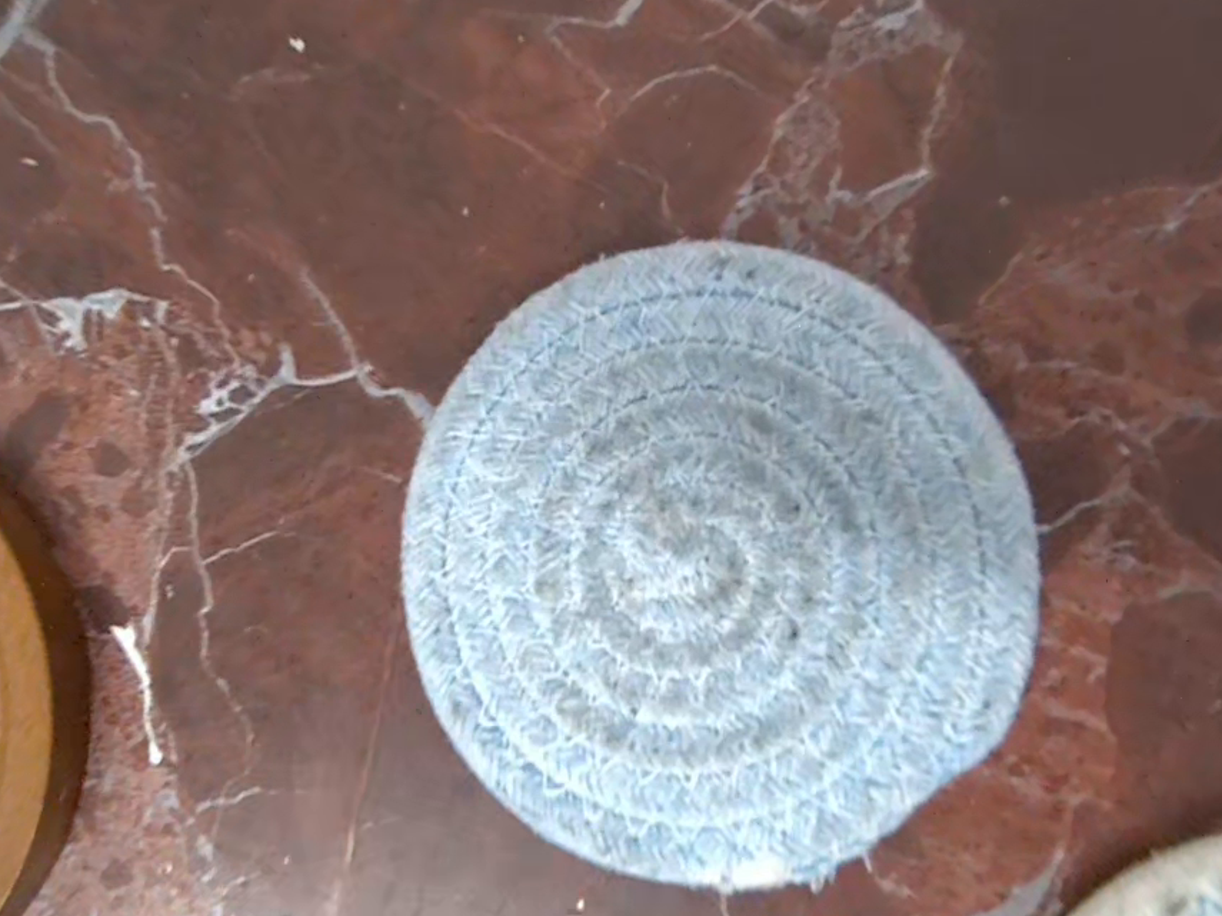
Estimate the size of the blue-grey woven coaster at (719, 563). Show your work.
Real size: about 10.5 cm
Opposite edges: (509, 312), (914, 814)
Size in the image = sqrt((914 - 509)^2 + (814 - 312)^2) = 645 px
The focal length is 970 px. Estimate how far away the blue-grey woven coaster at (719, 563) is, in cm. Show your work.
Distance = focal length * real size / size in the image = 970 * 10.5 / 645 = 15.8 cm
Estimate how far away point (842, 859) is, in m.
0.16
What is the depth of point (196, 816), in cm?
18.9
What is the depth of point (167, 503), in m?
0.20
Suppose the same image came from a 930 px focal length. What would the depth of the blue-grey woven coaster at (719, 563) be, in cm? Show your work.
Distance = focal length * real size / size in the image = 930 * 10.5 / 645 = 15.1 cm
